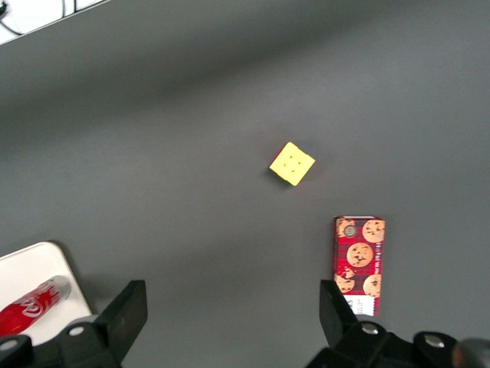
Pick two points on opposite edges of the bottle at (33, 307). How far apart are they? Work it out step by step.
Physical size ≈ 4.9 cm
Endpoints: (25, 295), (40, 318)
Size in pixels = sqrt((40 - 25)^2 + (318 - 295)^2) = 27 px
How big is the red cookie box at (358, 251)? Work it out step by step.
Physical size ≈ 19.0 cm
Endpoints: (357, 313), (359, 216)
Size in pixels = sqrt((359 - 357)^2 + (313 - 216)^2) = 97 px
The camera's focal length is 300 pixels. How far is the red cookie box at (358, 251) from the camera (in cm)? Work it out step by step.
Depth = focal length * physical size / size in pixels = 300 * 19.0 / 97 = 58.8 cm
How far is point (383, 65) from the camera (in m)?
0.545
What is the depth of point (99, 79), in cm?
55.1
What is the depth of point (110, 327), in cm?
10.7
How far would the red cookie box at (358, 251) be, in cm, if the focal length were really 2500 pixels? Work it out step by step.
Depth = focal length * physical size / size in pixels = 2500 * 19.0 / 97 = 489.7 cm
